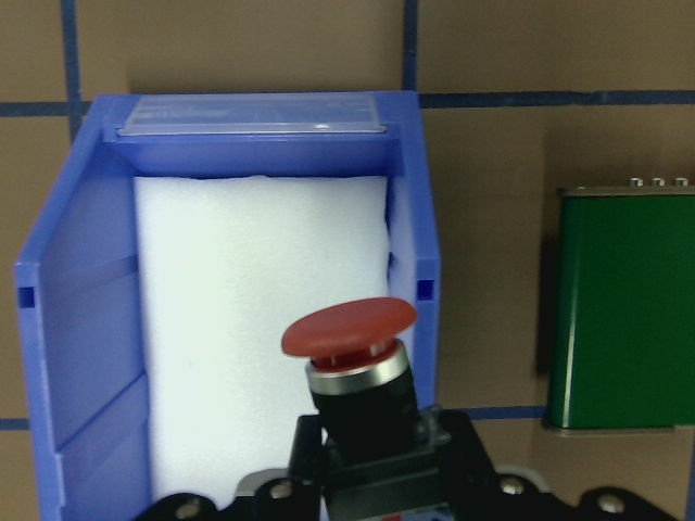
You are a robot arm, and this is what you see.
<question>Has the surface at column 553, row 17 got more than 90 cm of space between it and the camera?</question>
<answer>no</answer>
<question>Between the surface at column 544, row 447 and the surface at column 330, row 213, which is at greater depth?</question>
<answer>the surface at column 544, row 447</answer>
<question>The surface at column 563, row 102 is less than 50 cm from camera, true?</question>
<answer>yes</answer>
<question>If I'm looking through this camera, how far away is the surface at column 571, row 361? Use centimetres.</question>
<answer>32.2 cm</answer>
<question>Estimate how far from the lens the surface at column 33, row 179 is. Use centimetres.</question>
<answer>36.5 cm</answer>
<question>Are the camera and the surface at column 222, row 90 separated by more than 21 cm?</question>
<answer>yes</answer>
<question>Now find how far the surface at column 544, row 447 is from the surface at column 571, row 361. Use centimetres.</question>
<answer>12.0 cm</answer>
